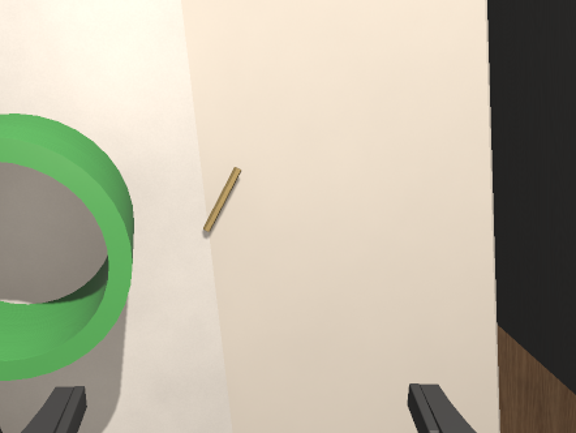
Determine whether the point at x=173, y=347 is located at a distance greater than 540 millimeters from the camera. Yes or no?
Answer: no
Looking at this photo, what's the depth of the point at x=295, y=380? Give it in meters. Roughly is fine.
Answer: Approximately 0.32 meters.
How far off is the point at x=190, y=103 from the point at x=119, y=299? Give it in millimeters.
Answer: About 86 millimeters.
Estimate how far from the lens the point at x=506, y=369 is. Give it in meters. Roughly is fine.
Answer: Approximately 1.29 meters.
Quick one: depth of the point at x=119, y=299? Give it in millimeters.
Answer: It's about 232 millimeters away.
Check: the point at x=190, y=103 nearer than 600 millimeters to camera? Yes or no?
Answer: yes
